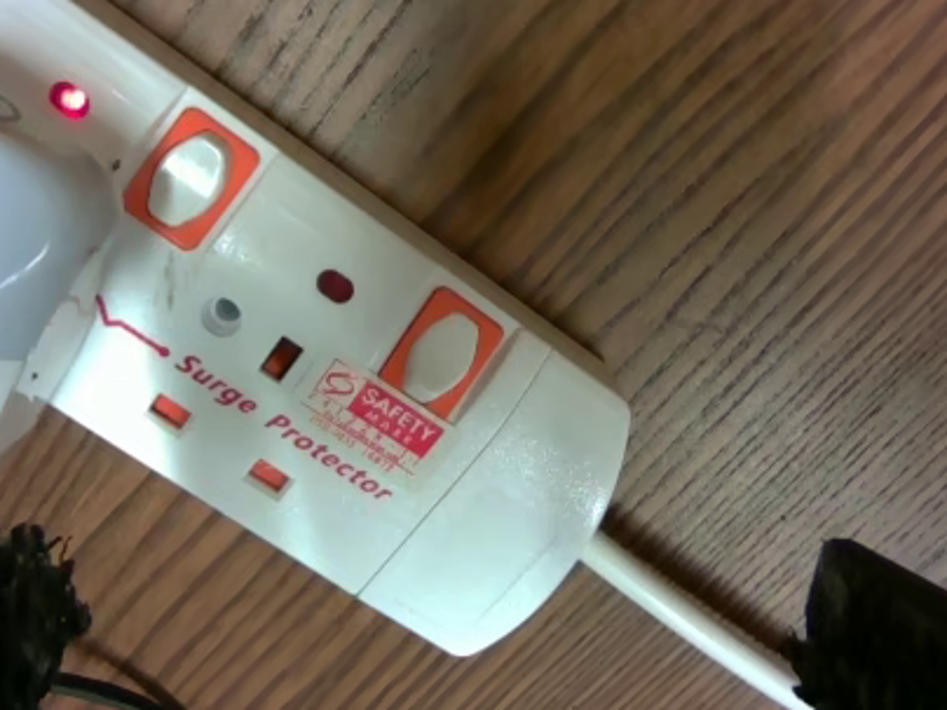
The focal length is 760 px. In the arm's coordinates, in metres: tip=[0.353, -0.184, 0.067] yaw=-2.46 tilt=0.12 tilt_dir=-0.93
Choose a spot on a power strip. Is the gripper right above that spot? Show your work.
Power strip: at (317, 371)
Spot straight below the gripper: (443, 408)
Error right in the image ≈ -0.023 m
Error up in the image ≈ 0.007 m
Image right, in the arm's axes = (cos(yaw), sin(yaw)) = (cos(-2.46), sin(-2.46)) = (-0.777, -0.630)
Image up, in the arm's axes = (-sin(yaw), cos(yaw)) = (0.630, -0.777)
Move = error right × image right + error up × image up = -0.023 × (-0.777, -0.630) + 0.007 × (0.630, -0.777) = (0.022, 0.009) m
Target = tip + move = (0.353, -0.184) + (0.022, 0.009) = (0.375, -0.175) m
Length of the move = √(0.022² + 0.009²) = 0.024 m
Lined up (within 0.02 m)? 0.024 ≥ 0.02, so no
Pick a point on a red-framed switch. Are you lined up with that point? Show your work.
Red-framed switch: at (198, 169)
Spot straight below the gripper: (443, 408)
Error right in the image ≈ -0.043 m
Error up in the image ≈ 0.042 m
Image right, in the arm's axes = (cos(yaw), sin(yaw)) = (cos(-2.46), sin(-2.46)) = (-0.777, -0.630)
Image up, in the arm's axes = (-sin(yaw), cos(yaw)) = (0.630, -0.777)
Move = error right × image right + error up × image up = -0.043 × (-0.777, -0.630) + 0.042 × (0.630, -0.777) = (0.060, -0.006) m
Target = tip + move = (0.353, -0.184) + (0.060, -0.006) = (0.413, -0.190) m
Length of the move = √(0.060² + (-0.006)²) = 0.060 m
Lined up (within 0.02 m)? 0.060 ≥ 0.02, so no
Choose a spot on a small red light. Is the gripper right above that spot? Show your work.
Small red light: at (66, 97)
Spot straight below the gripper: (443, 408)
Error right in the image ≈ -0.063 m
Error up in the image ≈ 0.055 m
Image right, in the arm's axes = (cos(yaw), sin(yaw)) = (cos(-2.46), sin(-2.46)) = (-0.777, -0.630)
Image up, in the arm's axes = (-sin(yaw), cos(yaw)) = (0.630, -0.777)
Move = error right × image right + error up × image up = -0.063 × (-0.777, -0.630) + 0.055 × (0.630, -0.777) = (0.084, -0.003) m
Target = tip + move = (0.353, -0.184) + (0.084, -0.003) = (0.437, -0.187) m
Length of the move = √(0.084² + (-0.003)²) = 0.084 m
Lined up (within 0.02 m)? 0.084 ≥ 0.02, so no
